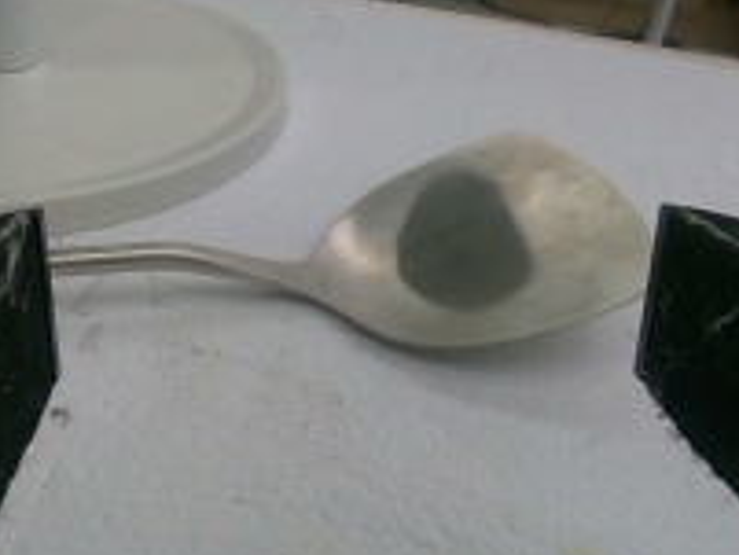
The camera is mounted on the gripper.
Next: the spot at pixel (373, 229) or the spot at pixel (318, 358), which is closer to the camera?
The spot at pixel (318, 358).
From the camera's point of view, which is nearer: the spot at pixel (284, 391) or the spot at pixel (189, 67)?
The spot at pixel (284, 391).
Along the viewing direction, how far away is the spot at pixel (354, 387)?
0.186 metres.
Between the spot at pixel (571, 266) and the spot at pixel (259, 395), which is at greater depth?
The spot at pixel (571, 266).
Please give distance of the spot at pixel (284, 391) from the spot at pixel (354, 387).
0.016 metres.
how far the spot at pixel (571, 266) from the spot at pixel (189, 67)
0.165 metres.
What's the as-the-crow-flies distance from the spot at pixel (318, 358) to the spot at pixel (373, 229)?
0.050 metres.
